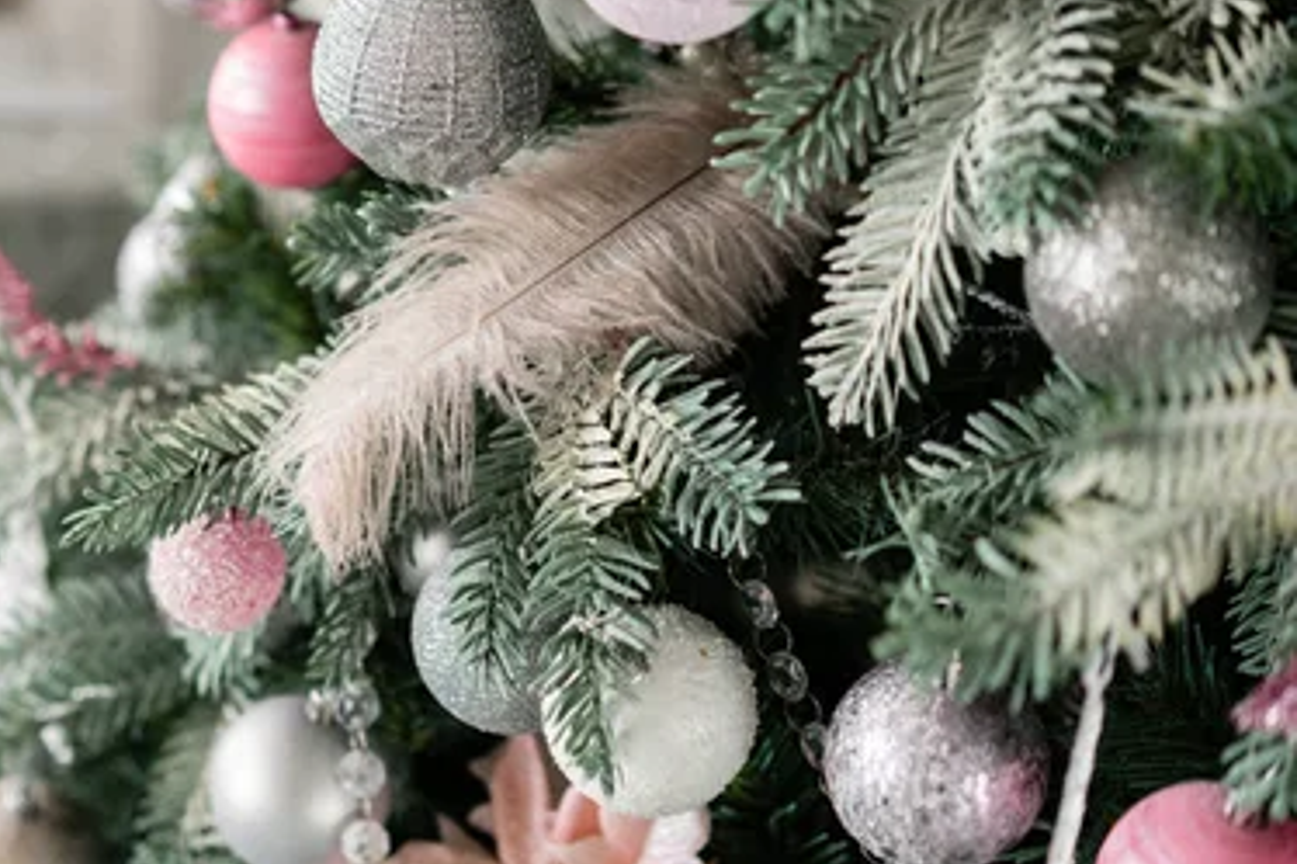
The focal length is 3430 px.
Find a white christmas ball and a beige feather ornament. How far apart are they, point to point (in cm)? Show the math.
White christmas ball: at (677, 723), depth ≈ 112.9 cm
Beige feather ornament: at (535, 303), depth ≈ 113.5 cm
Difference across the image ≈ 14.6 cm
Depth difference = 113.5 − 112.9 = 0.6 cm
Straight-line distance = √(difference across the image² + depth difference²) = √(14.6² + 0.6²) = 14.6 cm
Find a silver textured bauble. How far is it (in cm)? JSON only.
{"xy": [431, 67], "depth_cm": 111.6}
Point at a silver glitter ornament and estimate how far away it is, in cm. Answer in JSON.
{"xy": [1146, 275], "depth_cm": 100.5}
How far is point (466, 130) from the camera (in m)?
1.125
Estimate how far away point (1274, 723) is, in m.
1.010
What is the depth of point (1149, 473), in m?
0.979
